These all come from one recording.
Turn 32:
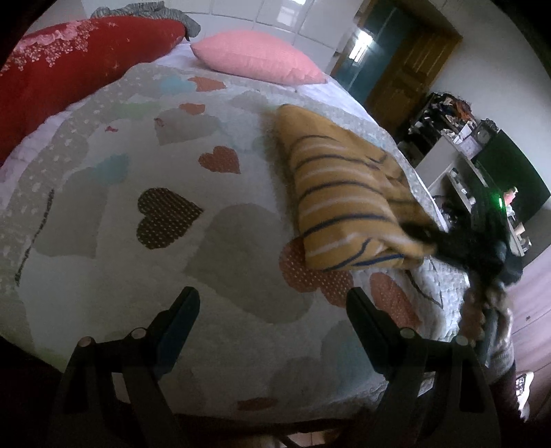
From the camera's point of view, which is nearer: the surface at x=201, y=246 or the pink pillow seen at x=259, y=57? The surface at x=201, y=246.
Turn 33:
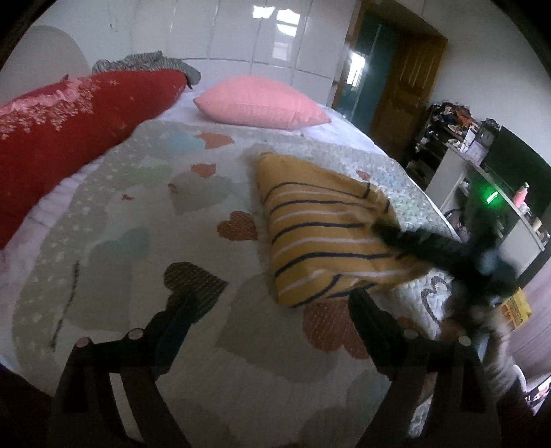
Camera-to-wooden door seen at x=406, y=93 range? 197.4 centimetres.
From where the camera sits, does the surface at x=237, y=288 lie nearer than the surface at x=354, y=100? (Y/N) Y.
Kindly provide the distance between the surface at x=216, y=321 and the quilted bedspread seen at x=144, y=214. 19.5 centimetres.
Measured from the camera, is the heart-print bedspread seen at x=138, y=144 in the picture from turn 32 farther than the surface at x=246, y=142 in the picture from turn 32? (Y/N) N.
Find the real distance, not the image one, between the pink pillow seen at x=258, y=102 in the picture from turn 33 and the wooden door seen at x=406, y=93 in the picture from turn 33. 275.3 centimetres.
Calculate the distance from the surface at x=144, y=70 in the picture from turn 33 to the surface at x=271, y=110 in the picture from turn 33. 52.1 centimetres.
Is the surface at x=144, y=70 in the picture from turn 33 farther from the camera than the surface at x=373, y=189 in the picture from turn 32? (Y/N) Y.
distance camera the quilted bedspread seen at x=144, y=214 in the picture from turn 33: 27.2 centimetres.
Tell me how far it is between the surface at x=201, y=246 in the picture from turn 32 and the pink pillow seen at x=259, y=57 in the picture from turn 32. 56.9 centimetres.
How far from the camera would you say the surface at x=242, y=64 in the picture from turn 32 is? 46.3 centimetres.
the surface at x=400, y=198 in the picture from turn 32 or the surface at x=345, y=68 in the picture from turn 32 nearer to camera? The surface at x=400, y=198 in the picture from turn 32.
